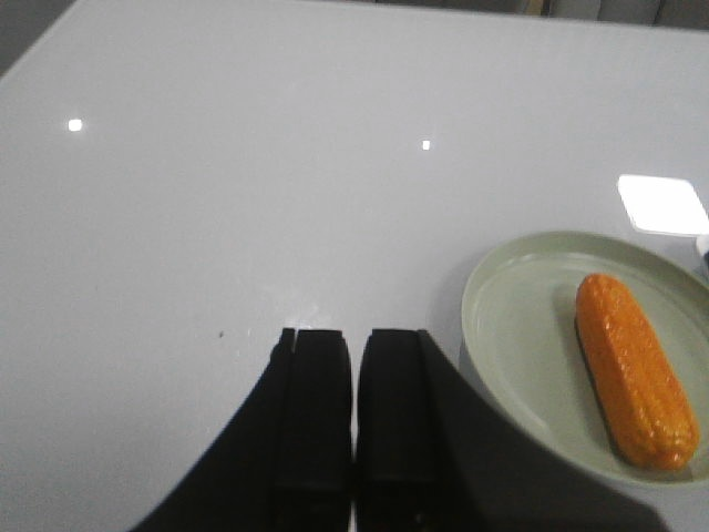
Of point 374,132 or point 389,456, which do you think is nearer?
point 389,456

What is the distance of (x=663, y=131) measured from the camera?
0.582 m

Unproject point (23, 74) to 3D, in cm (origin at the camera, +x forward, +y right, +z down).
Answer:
(58.1, -35.2, -17.7)

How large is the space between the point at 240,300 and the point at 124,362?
86 mm

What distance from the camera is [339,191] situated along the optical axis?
487 mm

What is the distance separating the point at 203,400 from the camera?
13.60 inches

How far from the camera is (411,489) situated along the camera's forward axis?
7.8 cm

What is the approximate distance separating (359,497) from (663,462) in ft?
0.960

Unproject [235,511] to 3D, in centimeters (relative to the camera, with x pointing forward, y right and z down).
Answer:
(6.5, -1.4, 3.2)

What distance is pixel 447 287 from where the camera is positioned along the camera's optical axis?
41.9 centimetres

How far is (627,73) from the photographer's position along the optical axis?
66.5 centimetres

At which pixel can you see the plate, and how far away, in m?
[521,334], 0.384 m

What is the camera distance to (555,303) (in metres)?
0.405

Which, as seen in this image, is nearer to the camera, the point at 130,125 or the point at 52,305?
the point at 52,305

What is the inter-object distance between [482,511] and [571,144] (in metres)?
0.551

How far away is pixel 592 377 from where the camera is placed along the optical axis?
364mm

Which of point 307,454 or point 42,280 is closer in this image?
point 307,454

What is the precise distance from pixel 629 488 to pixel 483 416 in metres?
0.280
